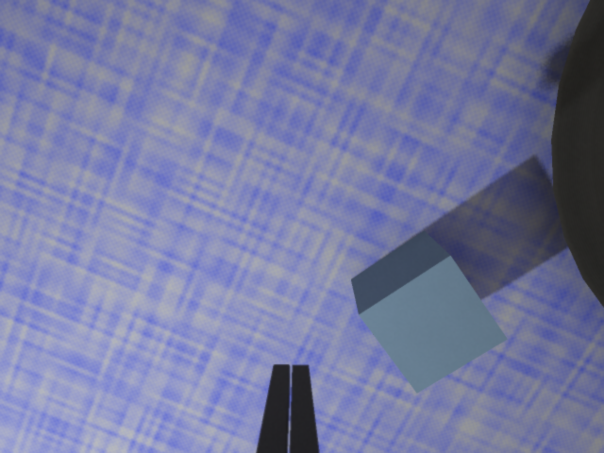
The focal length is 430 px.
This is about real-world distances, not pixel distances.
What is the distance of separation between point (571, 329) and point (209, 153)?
0.722ft

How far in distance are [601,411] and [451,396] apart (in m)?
0.086

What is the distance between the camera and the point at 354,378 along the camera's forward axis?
0.825 ft

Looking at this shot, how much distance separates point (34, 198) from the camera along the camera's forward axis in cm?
23.5

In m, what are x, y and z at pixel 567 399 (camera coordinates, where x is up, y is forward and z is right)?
(-0.100, 0.249, 0.153)

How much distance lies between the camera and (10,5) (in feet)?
0.703

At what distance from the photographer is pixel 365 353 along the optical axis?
0.813ft

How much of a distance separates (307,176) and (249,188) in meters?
0.031

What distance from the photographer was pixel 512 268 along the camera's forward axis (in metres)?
0.234

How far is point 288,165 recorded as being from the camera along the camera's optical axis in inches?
8.91

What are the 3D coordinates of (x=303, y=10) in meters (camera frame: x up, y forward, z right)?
(0.104, 0.210, 0.001)

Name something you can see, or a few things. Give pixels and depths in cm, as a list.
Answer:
- block (424,311): 19.1 cm

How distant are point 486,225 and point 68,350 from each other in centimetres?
24.7

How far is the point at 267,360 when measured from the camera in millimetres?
251

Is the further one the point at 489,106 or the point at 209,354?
the point at 209,354

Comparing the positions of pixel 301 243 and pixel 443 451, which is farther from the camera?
pixel 443 451

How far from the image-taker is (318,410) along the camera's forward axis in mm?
257

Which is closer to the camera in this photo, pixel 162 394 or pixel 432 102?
pixel 432 102
